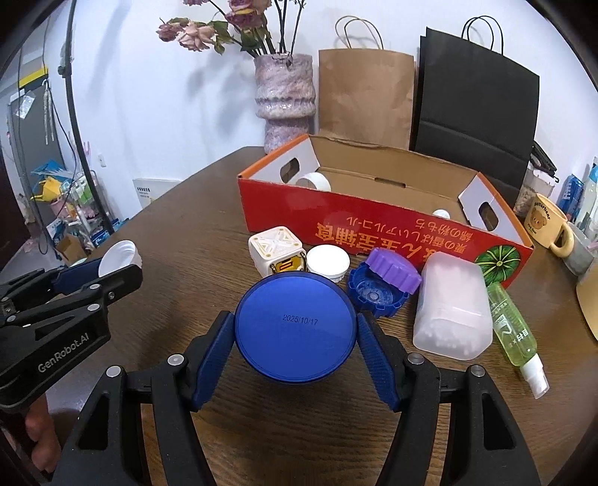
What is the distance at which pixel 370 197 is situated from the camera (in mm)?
334

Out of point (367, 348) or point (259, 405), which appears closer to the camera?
point (367, 348)

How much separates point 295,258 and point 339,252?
0.04m

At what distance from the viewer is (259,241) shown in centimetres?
20.5

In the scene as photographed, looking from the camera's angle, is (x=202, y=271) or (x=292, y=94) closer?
(x=202, y=271)

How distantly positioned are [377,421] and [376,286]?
0.11 meters

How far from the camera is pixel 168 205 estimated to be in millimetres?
336

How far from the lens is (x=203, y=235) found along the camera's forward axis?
0.881 feet

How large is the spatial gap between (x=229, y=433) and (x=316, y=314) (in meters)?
0.10

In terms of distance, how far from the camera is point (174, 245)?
25.6cm

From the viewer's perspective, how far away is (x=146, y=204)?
38.81 inches

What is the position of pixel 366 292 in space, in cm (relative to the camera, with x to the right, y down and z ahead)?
(5.9, 3.2, 18.1)

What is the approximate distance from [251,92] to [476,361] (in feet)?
2.25

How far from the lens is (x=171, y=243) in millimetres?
259

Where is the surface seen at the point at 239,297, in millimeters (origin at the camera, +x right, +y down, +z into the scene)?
(-50, 39, 197)

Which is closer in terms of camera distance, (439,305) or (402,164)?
(439,305)

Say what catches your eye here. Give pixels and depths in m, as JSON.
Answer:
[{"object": "open red carton", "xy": [374, 224], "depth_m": 0.198}, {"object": "white cube", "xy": [276, 249], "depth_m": 0.197}, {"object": "small white cap", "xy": [328, 262], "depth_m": 0.206}, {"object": "blue lid", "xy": [295, 327], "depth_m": 0.112}, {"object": "translucent box", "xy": [454, 307], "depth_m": 0.132}, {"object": "purple cap", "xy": [392, 271], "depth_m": 0.168}]

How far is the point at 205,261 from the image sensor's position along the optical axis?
23.3 centimetres
